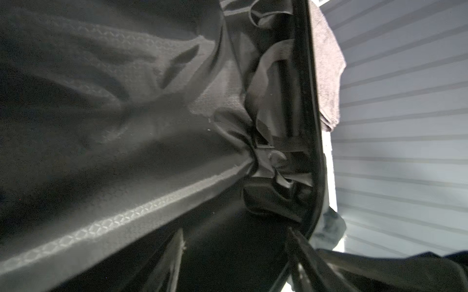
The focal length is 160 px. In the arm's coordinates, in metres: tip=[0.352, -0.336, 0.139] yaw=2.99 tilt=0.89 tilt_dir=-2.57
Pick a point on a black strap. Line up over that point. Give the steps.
Black strap: at (260, 81)
Going straight down, the gripper lands at: (169, 207)
Gap right in the picture ≈ 0.096 m
Gap up in the picture ≈ 0.135 m
Picture right, in the arm's axes = (cos(yaw), sin(yaw)) = (cos(2.99), sin(2.99)) = (-0.989, 0.151)
Picture up, in the arm's axes = (-sin(yaw), cos(yaw)) = (-0.151, -0.989)
Move = gap right × picture right + gap up × picture up = 0.096 × (-0.989, 0.151) + 0.135 × (-0.151, -0.989) = (-0.115, -0.119) m
Goal = tip + move = (0.352, -0.336) + (-0.115, -0.119) = (0.237, -0.455) m
Distance to move = √((-0.115)² + (-0.119)²) = 0.165 m
Already lined up (within 0.02 m)? 0.165 ≥ 0.02, so no
